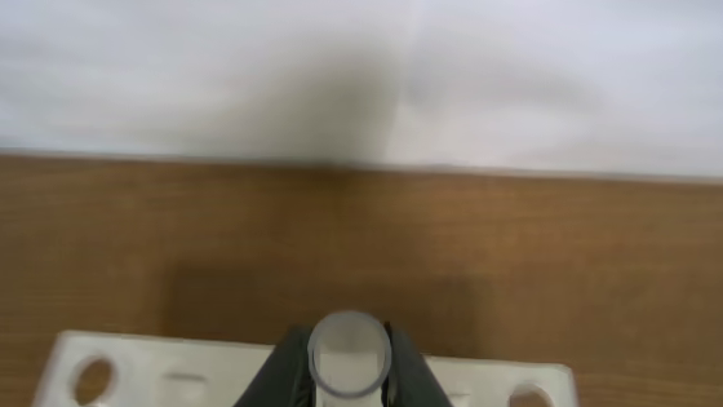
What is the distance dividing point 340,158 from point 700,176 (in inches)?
10.16

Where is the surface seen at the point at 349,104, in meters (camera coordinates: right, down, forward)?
(-0.007, -0.058, 0.247)

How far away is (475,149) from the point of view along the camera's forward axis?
0.282 meters

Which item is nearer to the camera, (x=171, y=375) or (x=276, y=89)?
(x=171, y=375)

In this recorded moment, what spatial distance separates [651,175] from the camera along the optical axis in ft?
0.998

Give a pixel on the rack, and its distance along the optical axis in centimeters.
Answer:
(133, 406), 13.6 centimeters

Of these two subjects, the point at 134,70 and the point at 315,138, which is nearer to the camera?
the point at 134,70

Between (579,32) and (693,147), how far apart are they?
14.1 centimetres

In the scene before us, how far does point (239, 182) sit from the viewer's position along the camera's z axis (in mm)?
286

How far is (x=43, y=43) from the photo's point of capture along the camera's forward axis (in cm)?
21.4

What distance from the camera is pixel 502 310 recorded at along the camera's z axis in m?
0.252

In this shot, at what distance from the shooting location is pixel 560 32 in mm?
206

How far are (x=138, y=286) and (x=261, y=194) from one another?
0.307 feet

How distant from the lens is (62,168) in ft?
0.933

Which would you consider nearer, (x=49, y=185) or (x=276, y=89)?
(x=276, y=89)

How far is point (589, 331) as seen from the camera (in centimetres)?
24.8

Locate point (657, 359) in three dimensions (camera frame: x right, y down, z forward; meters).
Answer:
(0.170, 0.090, 0.242)

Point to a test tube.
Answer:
(349,352)

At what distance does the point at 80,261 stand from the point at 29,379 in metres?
0.069
